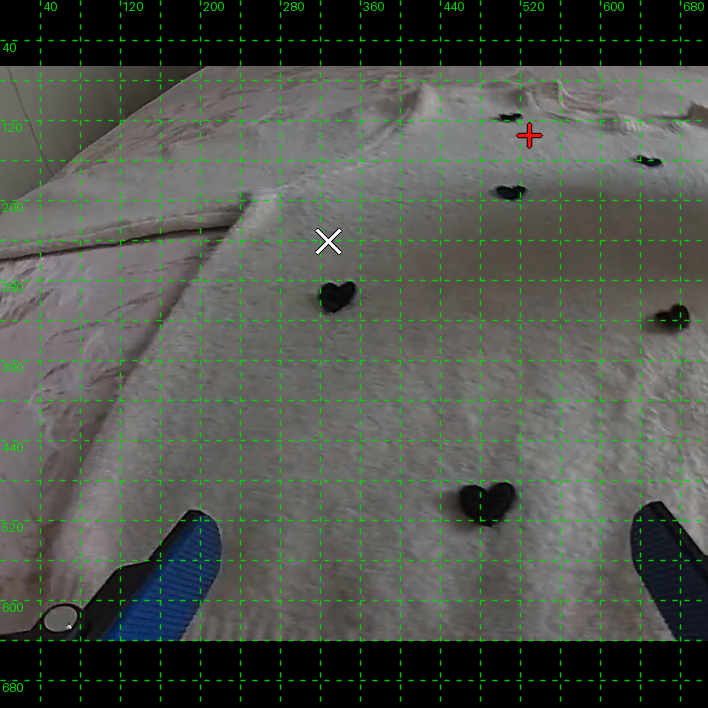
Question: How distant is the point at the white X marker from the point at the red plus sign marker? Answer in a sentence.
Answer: The distance from the point at the red plus sign marker to the point at the white X marker is 214 mm.

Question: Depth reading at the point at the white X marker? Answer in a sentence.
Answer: The camera's distance to the point at the white X marker comes out to 305 mm.

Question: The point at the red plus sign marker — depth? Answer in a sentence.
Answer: The point at the red plus sign marker is at a depth of 381 mm.

